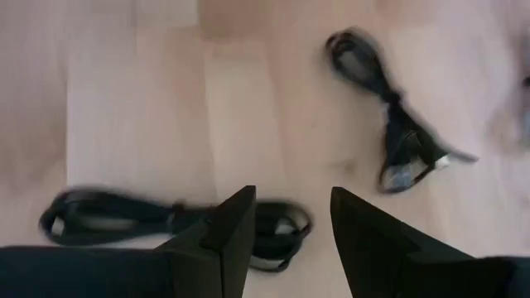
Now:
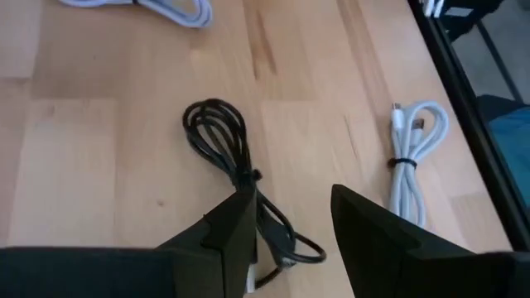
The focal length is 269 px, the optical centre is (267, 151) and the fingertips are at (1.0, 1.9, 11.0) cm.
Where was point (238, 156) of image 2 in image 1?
[380, 79]
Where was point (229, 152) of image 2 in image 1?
[370, 77]
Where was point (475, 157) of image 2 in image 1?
out of view
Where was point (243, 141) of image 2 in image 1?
[380, 65]
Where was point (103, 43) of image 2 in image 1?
out of view
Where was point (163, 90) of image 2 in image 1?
[300, 26]
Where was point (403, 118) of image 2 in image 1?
out of view
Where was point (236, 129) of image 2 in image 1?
[374, 55]
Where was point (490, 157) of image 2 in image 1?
out of view
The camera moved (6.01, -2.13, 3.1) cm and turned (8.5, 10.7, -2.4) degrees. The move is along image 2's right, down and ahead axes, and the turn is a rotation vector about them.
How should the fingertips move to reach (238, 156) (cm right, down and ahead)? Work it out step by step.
Match in image 1: (380, 79)
Lens distortion: small
Without the rotation = (380, 79) rotated by (-8.5, -10.7, 2.4) degrees = (324, 127)
Parallax in x = 324 − 238 = 86 px
Pixels from centre = 324 − 267 = 57 px
Depth = (focal length × move right − pixels from centre × move ahead) ÷ parallax = (269 × 6.01 − 57 × 3.1) ÷ 86 = (1616.69 − 176.7) ÷ 86 = 1439.99 ÷ 86 = 16.7 cm
Right of the camera = (x − centre x) × depth ÷ focal length = (238 − 267) × 16.7 ÷ 269 = -1.8 cm
Down from the camera = (y − centre y) × depth ÷ focal length = (156 − 151) × 16.7 ÷ 269 = 0.3 cm
Offset = (right, down, depth) − fingertips = (-1.8, 0.3, 16.7) − (1.0, 1.9, 11.0) = (-2.8, -1.6, 5.7) cm
Would closing now pinch that exact spot? no
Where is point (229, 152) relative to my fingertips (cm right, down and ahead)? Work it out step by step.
Match in image 1: (370, 77)
Lens distortion: small
Without the rotation = (370, 77) rotated by (-8.5, -10.7, 2.4) degrees = (316, 124)
Parallax in x = 316 − 229 = 87 px
Pixels from centre = 316 − 267 = 49 px
Depth = (focal length × move right − pixels from centre × move ahead) ÷ parallax = (269 × 6.01 − 49 × 3.1) ÷ 87 = (1616.69 − 151.9) ÷ 87 = 1464.79 ÷ 87 = 16.8 cm
Right of the camera = (x − centre x) × depth ÷ focal length = (229 − 267) × 16.8 ÷ 269 = -2.4 cm
Down from the camera = (y − centre y) × depth ÷ focal length = (152 − 151) × 16.8 ÷ 269 = 0.1 cm
Offset = (right, down, depth) − fingertips = (-2.4, 0.1, 16.8) − (1.0, 1.9, 11.0) = (-3.4, -1.8, 5.8) cm
Would closing now pinch that exact spot? no
